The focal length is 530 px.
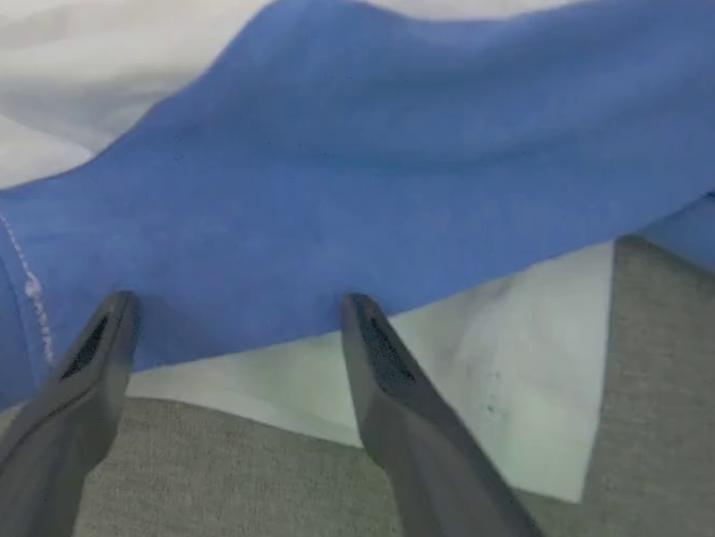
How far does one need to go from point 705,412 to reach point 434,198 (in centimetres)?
8.2

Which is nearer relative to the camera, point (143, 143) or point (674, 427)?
point (143, 143)

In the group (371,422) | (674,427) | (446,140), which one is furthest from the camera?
(674,427)

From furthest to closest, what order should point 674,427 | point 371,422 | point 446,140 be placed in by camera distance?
point 674,427 > point 446,140 > point 371,422

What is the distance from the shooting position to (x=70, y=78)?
0.320 ft

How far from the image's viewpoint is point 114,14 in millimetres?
104

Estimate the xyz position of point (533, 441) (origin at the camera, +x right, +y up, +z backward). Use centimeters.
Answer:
(3.9, -3.9, -13.1)

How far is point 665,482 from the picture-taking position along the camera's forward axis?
0.136m

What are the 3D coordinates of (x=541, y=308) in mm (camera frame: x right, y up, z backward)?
(41, -9, -132)

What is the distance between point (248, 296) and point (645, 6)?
9.2 centimetres

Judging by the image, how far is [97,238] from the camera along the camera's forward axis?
0.358ft

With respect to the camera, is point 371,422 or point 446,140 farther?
point 446,140

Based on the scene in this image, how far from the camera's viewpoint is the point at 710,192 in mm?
119

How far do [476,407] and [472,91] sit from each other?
0.069 m

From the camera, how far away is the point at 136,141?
0.355 feet

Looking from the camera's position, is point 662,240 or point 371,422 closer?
point 371,422

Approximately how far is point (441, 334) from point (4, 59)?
115mm

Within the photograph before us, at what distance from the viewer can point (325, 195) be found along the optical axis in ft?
0.371

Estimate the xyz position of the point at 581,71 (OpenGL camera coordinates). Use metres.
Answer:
(0.041, 0.037, -0.106)

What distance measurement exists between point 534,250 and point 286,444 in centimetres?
7.7

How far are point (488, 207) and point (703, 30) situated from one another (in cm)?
4.8

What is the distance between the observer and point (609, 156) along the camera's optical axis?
4.41 inches

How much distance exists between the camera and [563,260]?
0.422 ft
